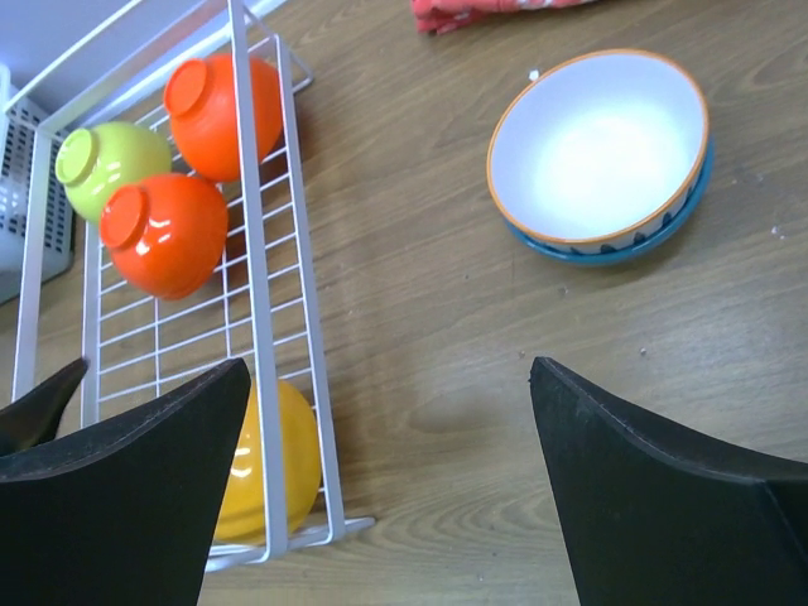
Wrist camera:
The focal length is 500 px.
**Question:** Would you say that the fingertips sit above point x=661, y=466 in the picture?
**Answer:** Yes.

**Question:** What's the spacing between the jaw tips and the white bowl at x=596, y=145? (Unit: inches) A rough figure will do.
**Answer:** 8 in.

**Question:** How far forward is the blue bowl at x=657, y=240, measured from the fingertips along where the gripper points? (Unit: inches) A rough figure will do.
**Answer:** 4 in.

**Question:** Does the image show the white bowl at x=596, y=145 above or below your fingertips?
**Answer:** Above.

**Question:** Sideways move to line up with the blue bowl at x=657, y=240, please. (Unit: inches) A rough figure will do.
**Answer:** Right by 5 in.

